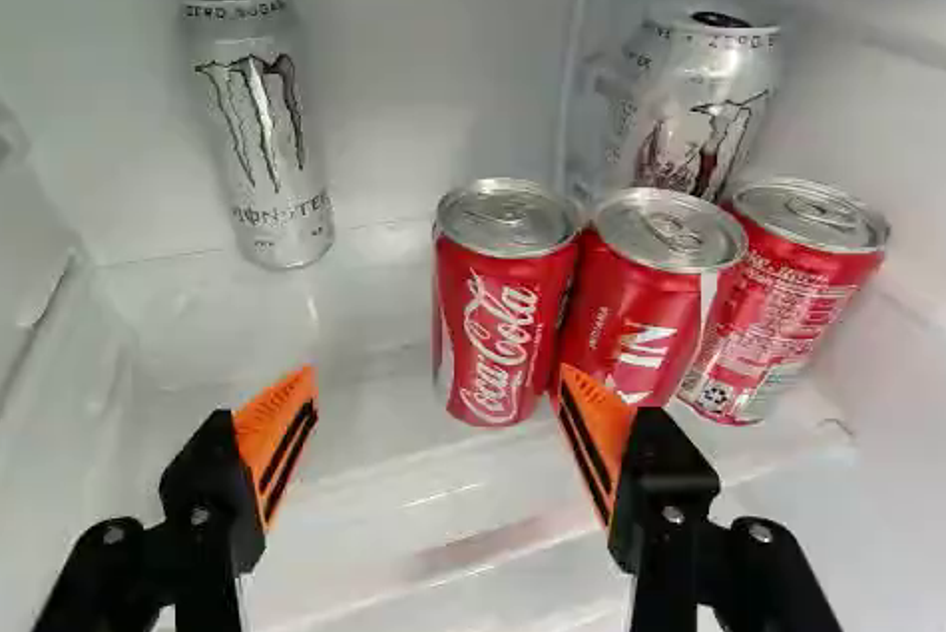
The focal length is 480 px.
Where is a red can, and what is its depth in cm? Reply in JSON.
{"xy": [498, 327], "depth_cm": 18.5}
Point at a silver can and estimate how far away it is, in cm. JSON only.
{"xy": [706, 116], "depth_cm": 19.8}
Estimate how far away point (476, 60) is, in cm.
33.2
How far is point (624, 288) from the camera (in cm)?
17.0
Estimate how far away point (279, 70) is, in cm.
24.6
